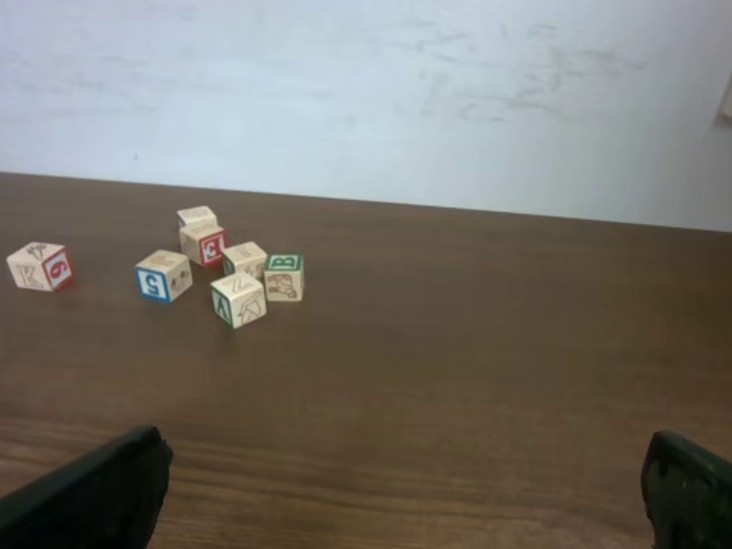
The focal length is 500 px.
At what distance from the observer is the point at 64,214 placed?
1.859 ft

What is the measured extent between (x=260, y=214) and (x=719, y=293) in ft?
1.630

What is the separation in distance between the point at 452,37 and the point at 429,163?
14.1 centimetres

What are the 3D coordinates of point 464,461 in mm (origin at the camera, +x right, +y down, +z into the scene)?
(60, 112, 294)

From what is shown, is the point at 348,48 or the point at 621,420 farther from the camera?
the point at 348,48

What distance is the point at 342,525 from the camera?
259 millimetres

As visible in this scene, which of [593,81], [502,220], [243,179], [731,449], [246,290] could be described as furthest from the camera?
[243,179]

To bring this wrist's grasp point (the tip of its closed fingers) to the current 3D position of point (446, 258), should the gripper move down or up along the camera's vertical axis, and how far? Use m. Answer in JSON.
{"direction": "up", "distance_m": 0.051}

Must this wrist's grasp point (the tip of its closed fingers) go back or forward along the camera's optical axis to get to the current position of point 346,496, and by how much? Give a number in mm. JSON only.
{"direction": "forward", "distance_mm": 179}

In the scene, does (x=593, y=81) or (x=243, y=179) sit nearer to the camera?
(x=593, y=81)

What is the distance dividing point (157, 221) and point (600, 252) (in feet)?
1.605

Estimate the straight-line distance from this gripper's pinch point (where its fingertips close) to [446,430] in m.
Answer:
0.233

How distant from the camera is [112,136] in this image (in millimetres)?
621

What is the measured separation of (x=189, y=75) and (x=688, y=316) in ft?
1.893

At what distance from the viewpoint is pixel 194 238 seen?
465mm

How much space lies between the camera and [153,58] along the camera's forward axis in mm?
566

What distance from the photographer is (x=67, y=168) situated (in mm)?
651

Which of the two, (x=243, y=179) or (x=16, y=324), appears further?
(x=243, y=179)

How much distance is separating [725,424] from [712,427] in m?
0.011

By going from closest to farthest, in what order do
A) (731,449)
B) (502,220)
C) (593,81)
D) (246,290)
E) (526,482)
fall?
(526,482) → (731,449) → (246,290) → (593,81) → (502,220)

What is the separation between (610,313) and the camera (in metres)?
0.432

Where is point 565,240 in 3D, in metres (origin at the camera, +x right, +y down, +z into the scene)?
(0.230, -0.039, 0.554)

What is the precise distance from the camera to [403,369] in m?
0.362

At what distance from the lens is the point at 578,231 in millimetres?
575

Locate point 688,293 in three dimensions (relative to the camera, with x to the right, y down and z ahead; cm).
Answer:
(31.9, 1.9, 46.4)

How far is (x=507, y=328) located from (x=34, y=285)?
39.9 centimetres

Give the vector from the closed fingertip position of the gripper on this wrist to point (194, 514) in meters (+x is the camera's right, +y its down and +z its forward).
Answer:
(-0.096, 0.091, 0.170)
